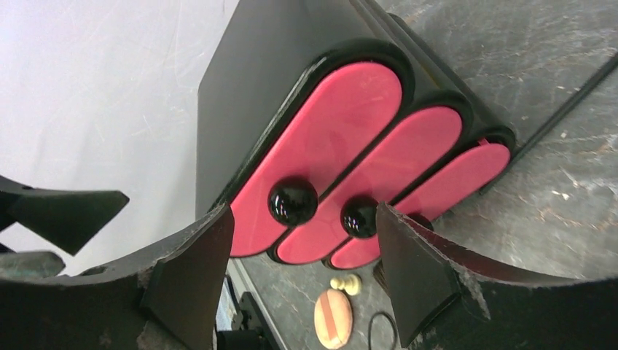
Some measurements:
Looking at this photo, is pixel (469, 23) or pixel (600, 42) farther from where the picture was taken? -> pixel (469, 23)
Looking at this photo, is pixel (149, 274) or pixel (423, 79) farther from where the picture was taken? -> pixel (423, 79)
Looking at this photo, is pixel (154, 40) or pixel (453, 28) farther from where the picture was taken? -> pixel (154, 40)
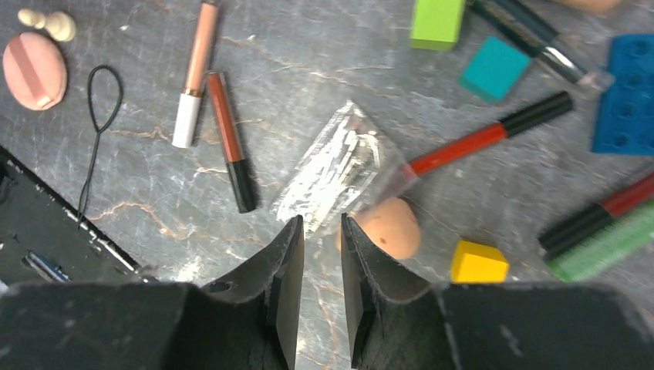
Looking at this photo, is pixel (446, 89) or pixel (35, 276) farther from where the picture was taken? -> pixel (35, 276)
Looking at this photo, is pixel (106, 147) or pixel (460, 83) farther from where the picture was taken? -> pixel (106, 147)
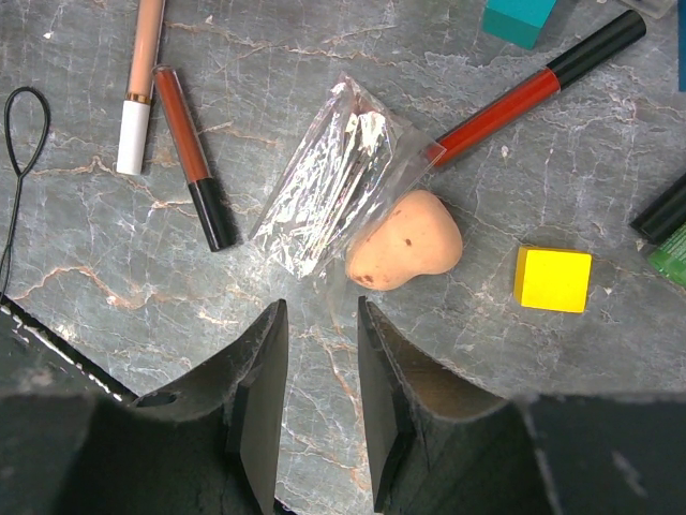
Looking at this photo, is pixel (193, 378) or pixel (292, 135) farther from where the picture was taken? -> pixel (292, 135)
Looking at this photo, is pixel (253, 180) or pixel (19, 343) farther from where the picture was taken? -> pixel (19, 343)
